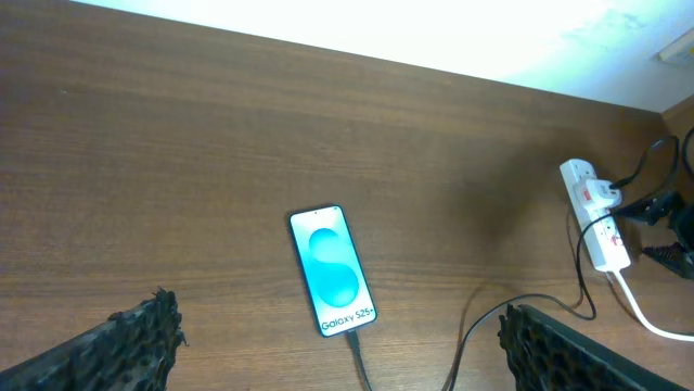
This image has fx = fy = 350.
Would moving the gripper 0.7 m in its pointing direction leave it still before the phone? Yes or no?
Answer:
no
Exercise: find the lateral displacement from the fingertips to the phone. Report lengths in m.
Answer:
left 0.024
